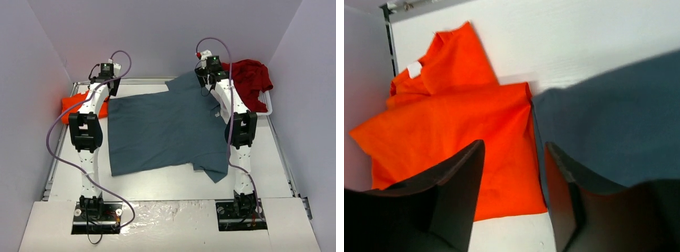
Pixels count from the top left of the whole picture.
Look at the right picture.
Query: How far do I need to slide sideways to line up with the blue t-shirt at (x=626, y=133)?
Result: 109 millimeters to the right.
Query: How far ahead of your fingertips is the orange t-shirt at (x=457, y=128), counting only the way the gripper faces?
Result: Approx. 75 millimeters.
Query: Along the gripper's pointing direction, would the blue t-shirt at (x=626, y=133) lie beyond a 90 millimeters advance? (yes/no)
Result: No.
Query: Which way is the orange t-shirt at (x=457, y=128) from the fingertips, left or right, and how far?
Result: 71 millimeters to the left.
